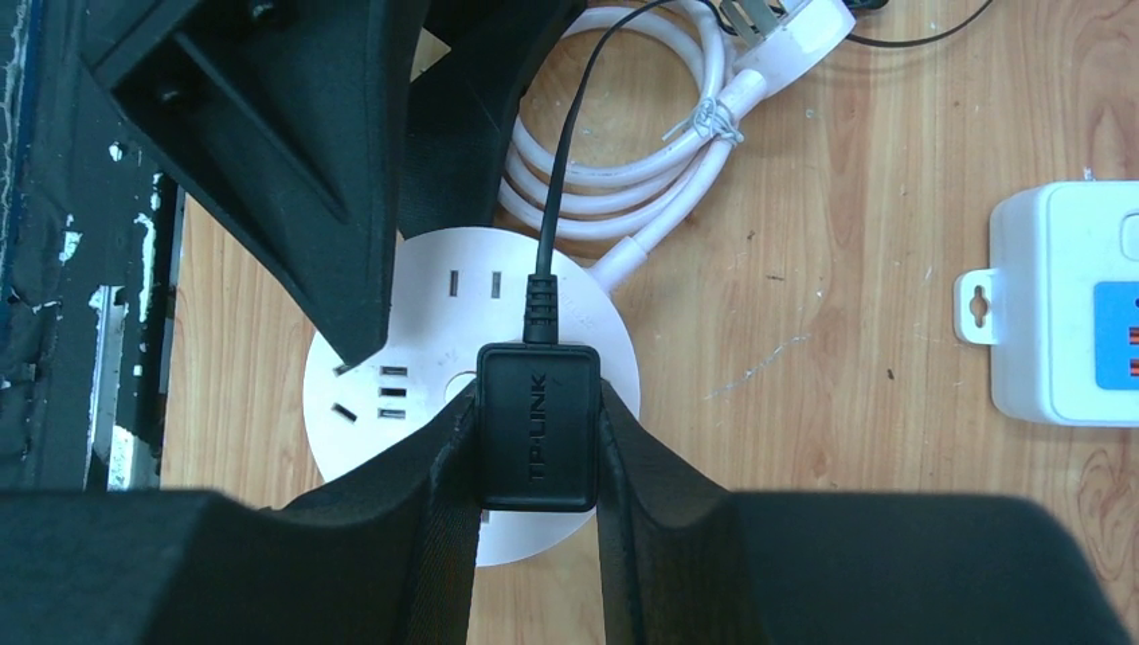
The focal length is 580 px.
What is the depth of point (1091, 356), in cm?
18.1
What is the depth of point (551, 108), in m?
0.23
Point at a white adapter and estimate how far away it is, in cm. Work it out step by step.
Pixel: (1068, 303)
Edge pixels: (1046, 186), (1046, 423)
Size in pixels = 423 - 186 = 237 px
Real size ≈ 7.7 cm
Depth = focal length · real size / size in pixels = 580 · 7.7 / 237 = 18.8 cm
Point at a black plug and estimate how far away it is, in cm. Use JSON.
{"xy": [536, 423], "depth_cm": 11.9}
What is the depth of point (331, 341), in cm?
14.3
